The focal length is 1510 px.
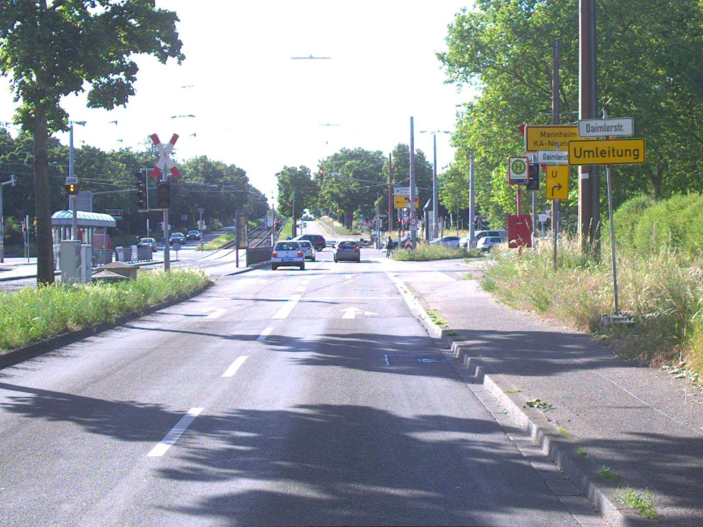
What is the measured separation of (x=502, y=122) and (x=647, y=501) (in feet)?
233

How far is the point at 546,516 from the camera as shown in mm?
8428

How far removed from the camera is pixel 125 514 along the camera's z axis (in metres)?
8.42

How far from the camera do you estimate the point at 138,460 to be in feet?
34.6

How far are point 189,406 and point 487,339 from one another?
26.1 ft

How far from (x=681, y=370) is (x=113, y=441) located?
638 centimetres

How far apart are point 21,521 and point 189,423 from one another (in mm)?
4393

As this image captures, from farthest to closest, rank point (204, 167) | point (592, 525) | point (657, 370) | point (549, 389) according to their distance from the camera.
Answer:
point (204, 167) → point (657, 370) → point (549, 389) → point (592, 525)

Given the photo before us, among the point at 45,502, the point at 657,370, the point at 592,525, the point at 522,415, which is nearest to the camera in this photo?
the point at 592,525

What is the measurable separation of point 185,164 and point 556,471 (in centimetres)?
3220

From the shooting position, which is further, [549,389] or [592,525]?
[549,389]

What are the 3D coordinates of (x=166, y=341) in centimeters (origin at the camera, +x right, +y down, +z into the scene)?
(-274, 114, 2237)

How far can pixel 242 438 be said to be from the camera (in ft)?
38.5

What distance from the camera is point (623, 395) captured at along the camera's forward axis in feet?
44.7

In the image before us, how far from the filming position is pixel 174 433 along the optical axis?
473 inches

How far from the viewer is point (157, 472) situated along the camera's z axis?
10.1 metres

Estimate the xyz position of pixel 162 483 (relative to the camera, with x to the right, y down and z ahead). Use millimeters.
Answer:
(-1208, 1398, 9650)

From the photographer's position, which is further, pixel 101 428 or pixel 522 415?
pixel 522 415

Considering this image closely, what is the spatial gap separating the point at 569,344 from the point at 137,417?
8.02 m

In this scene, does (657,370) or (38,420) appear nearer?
(38,420)

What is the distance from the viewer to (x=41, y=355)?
1934 cm

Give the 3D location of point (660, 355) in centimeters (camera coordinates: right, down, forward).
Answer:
(343, 101, 1668)

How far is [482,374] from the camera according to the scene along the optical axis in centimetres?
1732
